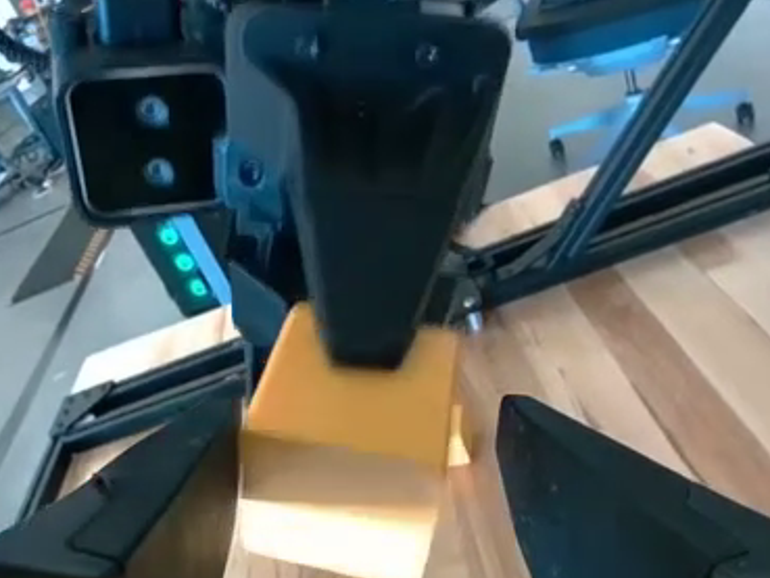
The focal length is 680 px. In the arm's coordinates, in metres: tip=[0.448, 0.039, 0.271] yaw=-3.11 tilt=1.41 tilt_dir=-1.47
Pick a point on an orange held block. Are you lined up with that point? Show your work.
Orange held block: at (347, 449)
Where the gripper would land if lowered vertically: (382, 428)
Gap right in the image ~ -0.005 m
Gap up in the image ~ -0.006 m
Image right, in the arm's axes = (cos(yaw), sin(yaw)) = (cos(-3.11), sin(-3.11)) = (-1.000, -0.032)
Image up, in the arm's axes = (-sin(yaw), cos(yaw)) = (0.032, -1.000)
Move = gap right * image right + gap up * image up = -0.005 * (-1.000, -0.032) + (-0.006) * (0.032, -1.000) = (0.005, 0.006) m
New position = tip + move = (0.448, 0.039) + (0.005, 0.006) = (0.453, 0.045) m
Length of the move = sqrt(0.005**2 + 0.006**2) = 0.008 m
Lined up (within 0.02 m)? 0.008 < 0.02, so yes
